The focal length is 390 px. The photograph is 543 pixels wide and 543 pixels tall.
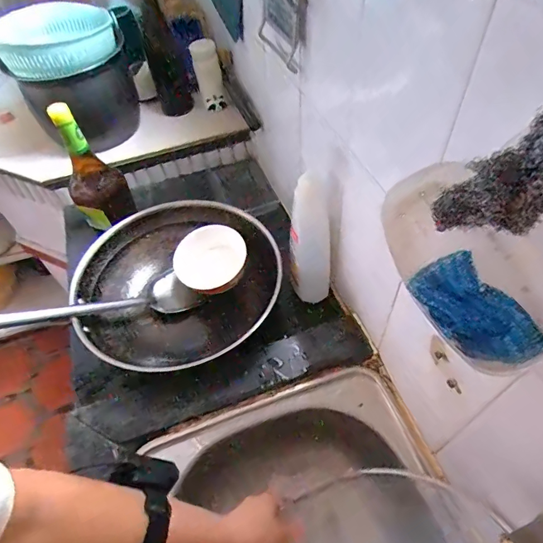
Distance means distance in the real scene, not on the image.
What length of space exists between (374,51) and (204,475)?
691 millimetres

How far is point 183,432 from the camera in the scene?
55.1cm

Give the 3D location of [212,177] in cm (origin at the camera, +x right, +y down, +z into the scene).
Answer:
(-13.9, -22.0, 92.0)

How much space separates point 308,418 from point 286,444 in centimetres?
4.7

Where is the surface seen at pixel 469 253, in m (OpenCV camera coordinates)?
(0.137, -0.012, 0.273)

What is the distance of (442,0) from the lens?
620 millimetres

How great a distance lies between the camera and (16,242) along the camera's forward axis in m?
1.202

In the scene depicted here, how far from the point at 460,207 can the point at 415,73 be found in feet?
1.974

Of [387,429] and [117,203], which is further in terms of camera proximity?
[117,203]

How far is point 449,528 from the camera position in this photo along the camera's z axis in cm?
42.3

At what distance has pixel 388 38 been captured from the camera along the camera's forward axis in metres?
0.637

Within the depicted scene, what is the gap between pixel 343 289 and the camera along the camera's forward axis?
63.5 cm

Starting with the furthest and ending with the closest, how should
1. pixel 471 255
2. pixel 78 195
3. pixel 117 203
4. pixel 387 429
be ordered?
pixel 117 203 → pixel 78 195 → pixel 387 429 → pixel 471 255

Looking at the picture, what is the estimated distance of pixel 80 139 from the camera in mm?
661

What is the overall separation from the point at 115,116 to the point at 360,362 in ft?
2.469

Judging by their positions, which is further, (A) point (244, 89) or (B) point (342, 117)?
(A) point (244, 89)

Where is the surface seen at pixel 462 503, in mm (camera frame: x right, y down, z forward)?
(209, 254, 430)

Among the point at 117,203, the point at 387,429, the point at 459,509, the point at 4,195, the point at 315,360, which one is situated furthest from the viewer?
the point at 4,195

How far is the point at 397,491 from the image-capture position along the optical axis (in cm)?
46.3

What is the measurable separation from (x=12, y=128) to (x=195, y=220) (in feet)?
1.677

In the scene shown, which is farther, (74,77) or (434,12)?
(74,77)

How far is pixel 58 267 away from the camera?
129.6 cm

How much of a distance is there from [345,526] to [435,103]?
72.2 centimetres
